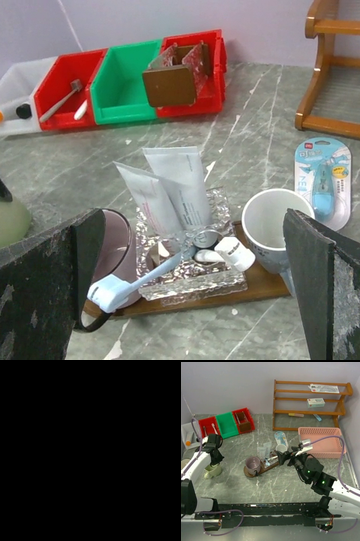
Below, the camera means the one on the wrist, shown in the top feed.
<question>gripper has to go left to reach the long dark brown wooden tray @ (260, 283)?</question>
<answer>No.</answer>
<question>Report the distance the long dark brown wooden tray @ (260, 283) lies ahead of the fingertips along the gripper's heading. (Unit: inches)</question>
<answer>2.5</answer>
